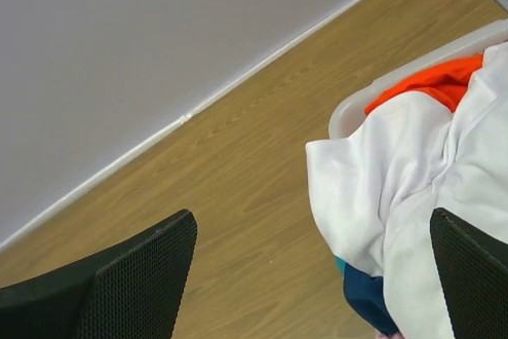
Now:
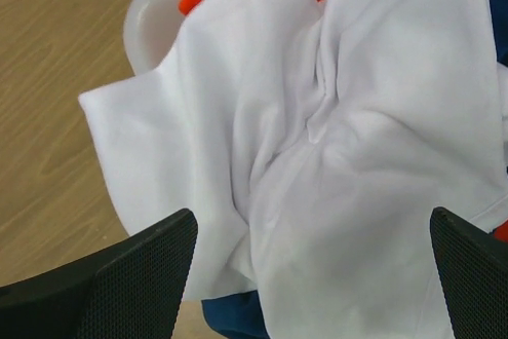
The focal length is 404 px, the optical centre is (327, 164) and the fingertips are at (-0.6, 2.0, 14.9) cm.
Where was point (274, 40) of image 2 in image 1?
[420, 127]
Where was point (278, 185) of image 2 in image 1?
[407, 209]
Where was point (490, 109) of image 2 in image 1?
out of view
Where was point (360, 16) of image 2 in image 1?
[474, 119]
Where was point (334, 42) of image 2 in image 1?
[457, 134]
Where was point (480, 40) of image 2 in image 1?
out of view
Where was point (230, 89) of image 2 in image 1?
[389, 150]
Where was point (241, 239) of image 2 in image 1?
[379, 235]
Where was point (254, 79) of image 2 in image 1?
[404, 145]
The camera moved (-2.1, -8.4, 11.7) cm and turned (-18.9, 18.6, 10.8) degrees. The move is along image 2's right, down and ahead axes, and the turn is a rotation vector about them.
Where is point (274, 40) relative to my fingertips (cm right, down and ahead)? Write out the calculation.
In image 1: (420, 127)
Lens distortion: small
With the camera's turn undone = (420, 127) rotated by (18.9, -18.6, -10.8) degrees = (266, -21)
Disparity in y = -21 - 40 = -61 px
Pixels from centre = -21 - 164 = -185 px
Depth = (focal length × move down - pixels from centre × move ahead) / disparity = (404 × (-8.4) - (-185) × 11.7) / (-61) = (-3393.6 - (-2164.5)) / (-61) = -1229.1 / (-61) = 20.1 cm
Right of the camera = (x - centre x) × depth / focal length = (274 - 327) × 20.1 / 404 = -2.6 cm
Down from the camera = (y - centre y) × depth / focal length = (40 - 164) × 20.1 / 404 = -6.2 cm
From the fingertips = (right, down, depth) - fingertips = (-2.6, -6.2, 20.1) - (-0.6, 2.0, 14.9) = (-2.0, -8.2, 5.2) cm
Is that point where the fingertips would close? no
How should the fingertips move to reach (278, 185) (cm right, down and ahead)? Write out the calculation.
In image 1: (407, 209)
Lens distortion: small
With the camera's turn undone = (407, 209) rotated by (18.9, -18.6, -10.8) degrees = (269, 70)
Disparity in y = 70 - 185 = -115 px
Pixels from centre = 70 - 164 = -94 px
Depth = (focal length × move down - pixels from centre × move ahead) / disparity = (404 × (-8.4) - (-94) × 11.7) / (-115) = (-3393.6 - (-1099.8)) / (-115) = -2293.8 / (-115) = 19.9 cm
Right of the camera = (x - centre x) × depth / focal length = (278 - 327) × 19.9 / 404 = -2.4 cm
Down from the camera = (y - centre y) × depth / focal length = (185 - 164) × 19.9 / 404 = 1.0 cm
From the fingertips = (right, down, depth) - fingertips = (-2.4, 1.0, 19.9) - (-0.6, 2.0, 14.9) = (-1.8, -1.0, 5.0) cm
Is that point where the fingertips would close? no
